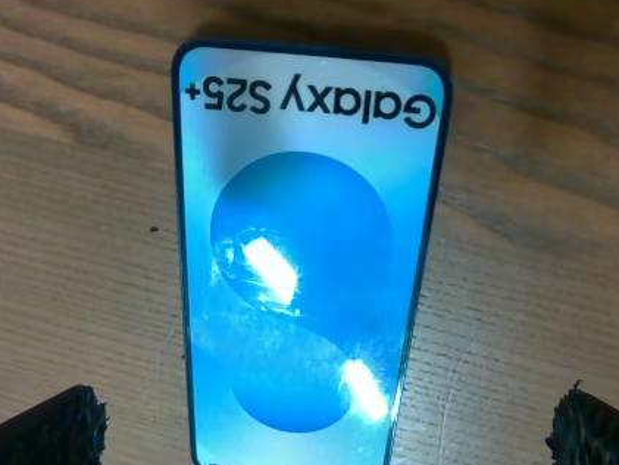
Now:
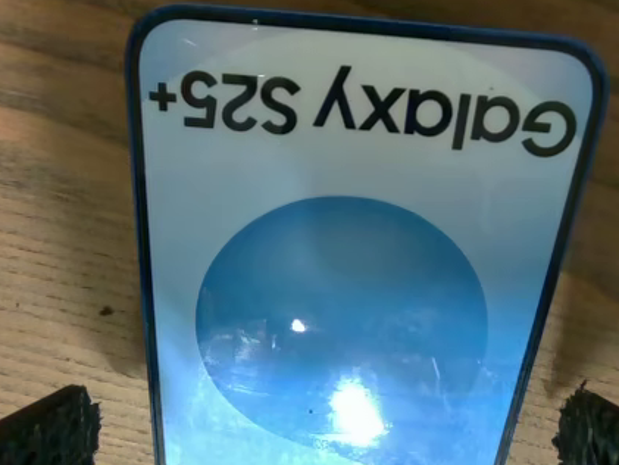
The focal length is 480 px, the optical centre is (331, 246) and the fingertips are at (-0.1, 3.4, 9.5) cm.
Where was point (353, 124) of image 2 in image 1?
[303, 108]
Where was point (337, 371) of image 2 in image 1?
[299, 269]
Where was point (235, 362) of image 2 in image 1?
[235, 261]
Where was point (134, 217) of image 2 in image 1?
[173, 166]
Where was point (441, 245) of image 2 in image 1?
[360, 183]
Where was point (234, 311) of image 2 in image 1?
[234, 226]
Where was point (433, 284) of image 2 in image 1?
[355, 209]
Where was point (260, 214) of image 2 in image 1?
[248, 163]
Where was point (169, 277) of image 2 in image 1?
[194, 206]
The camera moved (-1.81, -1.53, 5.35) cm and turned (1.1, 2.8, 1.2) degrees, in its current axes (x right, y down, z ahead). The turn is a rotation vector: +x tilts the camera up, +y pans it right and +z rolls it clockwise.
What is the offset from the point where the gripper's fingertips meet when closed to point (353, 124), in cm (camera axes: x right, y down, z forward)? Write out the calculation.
Match in image 1: (303, 108)
Lens distortion: small
With the camera's turn undone = (303, 108) rotated by (-1.1, -2.8, -1.2) degrees = (277, 118)
Parallax in x = 277 - 353 = -76 px
Pixels from centre = 277 - 331 = -54 px
Depth = (focal length · move right - pixels from centre · move ahead) / parallax = (480 · (-1.81) - (-54) · 5.35) / (-76) = (-868.8 - (-288.9)) / (-76) = -579.9 / (-76) = 7.6 cm
Right of the camera = (x - centre x) · depth / focal length = (353 - 331) · 7.6 / 480 = 0.3 cm
Down from the camera = (y - centre y) · depth / focal length = (124 - 246) · 7.6 / 480 = -1.9 cm
Offset = (right, down, depth) - fingertips = (0.3, -1.9, 7.6) - (-0.1, 3.4, 9.5) = (0.4, -5.3, -1.9) cm
Between the fingers? no
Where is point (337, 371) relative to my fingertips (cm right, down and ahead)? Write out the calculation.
Match in image 1: (299, 269)
Lens distortion: small
With the camera's turn undone = (299, 269) rotated by (-1.1, -2.8, -1.2) degrees = (276, 279)
Parallax in y = 279 - 371 = -92 px
Pixels from centre = 279 - 246 = 33 px
Depth = (focal length · move down - pixels from centre · move ahead) / parallax = (480 · (-1.53) - 33 · 5.35) / (-92) = (-734.4 - 176.55) / (-92) = -910.95 / (-92) = 9.9 cm
Right of the camera = (x - centre x) · depth / focal length = (337 - 331) · 9.9 / 480 = 0.1 cm
Down from the camera = (y - centre y) · depth / focal length = (371 - 246) · 9.9 / 480 = 2.6 cm
Offset = (right, down, depth) - fingertips = (0.1, 2.6, 9.9) - (-0.1, 3.4, 9.5) = (0.2, -0.8, 0.4) cm
Between the fingers? maybe
